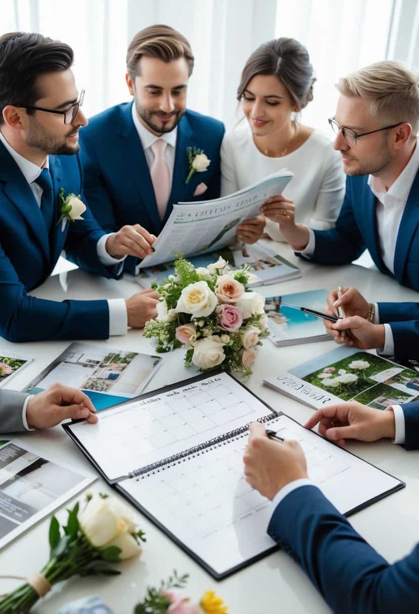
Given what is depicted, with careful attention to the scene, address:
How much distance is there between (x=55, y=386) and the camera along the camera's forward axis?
1.36 metres

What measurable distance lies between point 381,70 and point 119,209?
3.50 ft

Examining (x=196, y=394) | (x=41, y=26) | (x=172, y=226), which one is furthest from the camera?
(x=41, y=26)

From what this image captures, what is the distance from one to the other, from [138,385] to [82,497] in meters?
0.41

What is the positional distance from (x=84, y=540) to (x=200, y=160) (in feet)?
5.54

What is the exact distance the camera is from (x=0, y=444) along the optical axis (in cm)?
131

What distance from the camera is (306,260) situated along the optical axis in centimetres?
230

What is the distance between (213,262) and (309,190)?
23.6 inches

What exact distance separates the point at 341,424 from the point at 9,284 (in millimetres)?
989

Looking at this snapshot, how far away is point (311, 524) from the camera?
3.37 ft

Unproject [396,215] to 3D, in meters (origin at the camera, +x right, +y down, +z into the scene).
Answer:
(0.62, -0.30, 2.07)

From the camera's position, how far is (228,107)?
3.66 m

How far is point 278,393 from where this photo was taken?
1.55 meters

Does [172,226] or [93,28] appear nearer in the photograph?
[172,226]

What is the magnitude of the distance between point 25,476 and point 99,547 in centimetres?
31

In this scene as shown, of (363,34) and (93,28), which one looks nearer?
(93,28)

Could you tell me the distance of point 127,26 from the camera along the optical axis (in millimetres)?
3088

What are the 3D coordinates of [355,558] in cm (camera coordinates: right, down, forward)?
(23, 39, 97)

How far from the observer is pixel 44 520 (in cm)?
112

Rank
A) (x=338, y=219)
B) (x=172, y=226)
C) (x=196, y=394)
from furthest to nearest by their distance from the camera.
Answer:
(x=338, y=219)
(x=172, y=226)
(x=196, y=394)

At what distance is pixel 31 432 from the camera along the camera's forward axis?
1.36 meters

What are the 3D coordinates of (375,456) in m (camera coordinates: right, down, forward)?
(0.35, 0.32, 1.32)
